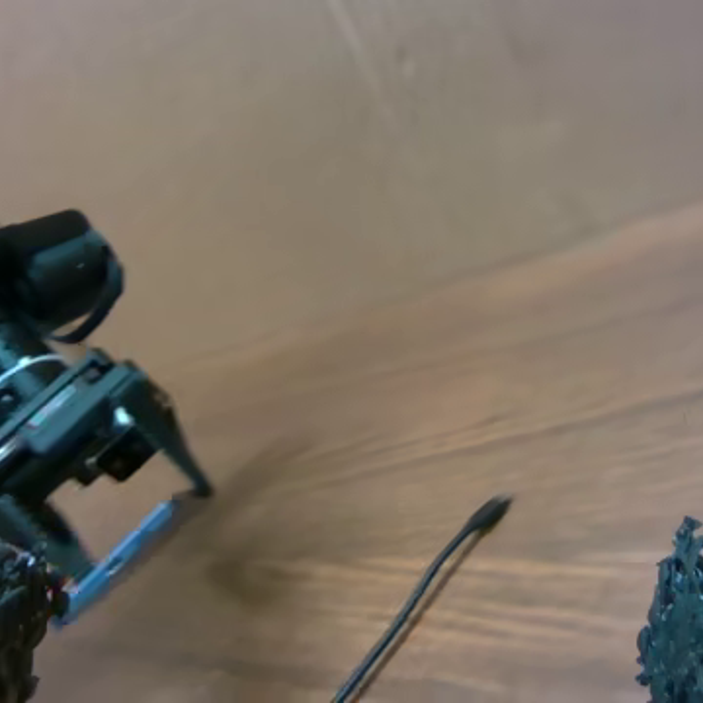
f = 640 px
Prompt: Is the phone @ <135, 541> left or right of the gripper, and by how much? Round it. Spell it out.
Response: Left: four inches

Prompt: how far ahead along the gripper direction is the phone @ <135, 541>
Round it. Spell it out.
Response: Six inches

